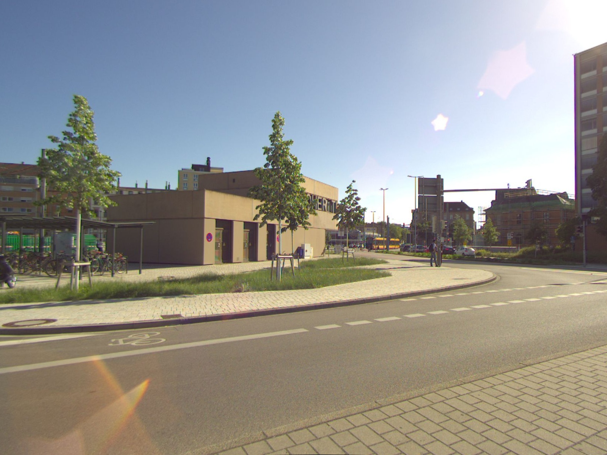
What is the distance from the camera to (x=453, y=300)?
29.9 ft

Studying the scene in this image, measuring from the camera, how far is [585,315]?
6.89 metres

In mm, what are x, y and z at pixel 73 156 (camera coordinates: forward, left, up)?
(11321, 6713, 2000)

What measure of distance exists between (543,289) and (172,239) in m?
20.7

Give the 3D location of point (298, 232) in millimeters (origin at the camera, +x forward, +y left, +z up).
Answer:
(34716, 447, -479)

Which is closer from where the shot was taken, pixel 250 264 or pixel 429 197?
pixel 250 264

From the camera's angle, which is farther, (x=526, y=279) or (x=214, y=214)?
(x=214, y=214)

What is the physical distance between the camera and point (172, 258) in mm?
24542

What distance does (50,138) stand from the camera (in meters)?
11.4

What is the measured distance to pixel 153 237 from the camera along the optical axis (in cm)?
2536

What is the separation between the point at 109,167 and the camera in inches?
464

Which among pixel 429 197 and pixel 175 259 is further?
pixel 429 197

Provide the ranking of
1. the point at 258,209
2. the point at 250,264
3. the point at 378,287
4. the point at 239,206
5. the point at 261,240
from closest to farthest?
the point at 378,287 → the point at 258,209 → the point at 250,264 → the point at 239,206 → the point at 261,240

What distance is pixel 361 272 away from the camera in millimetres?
16330

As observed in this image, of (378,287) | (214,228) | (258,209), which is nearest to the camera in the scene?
(378,287)

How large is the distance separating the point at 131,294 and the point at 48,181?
4.54 meters

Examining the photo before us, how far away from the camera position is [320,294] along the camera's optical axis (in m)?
9.78

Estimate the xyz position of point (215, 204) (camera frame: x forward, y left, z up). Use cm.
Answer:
(2450, 568, 144)

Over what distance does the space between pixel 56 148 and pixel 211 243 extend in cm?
1330

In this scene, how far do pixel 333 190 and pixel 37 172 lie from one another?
1287 inches

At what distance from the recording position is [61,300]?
387 inches

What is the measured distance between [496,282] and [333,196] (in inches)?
1169

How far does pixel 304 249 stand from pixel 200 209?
13.3 metres
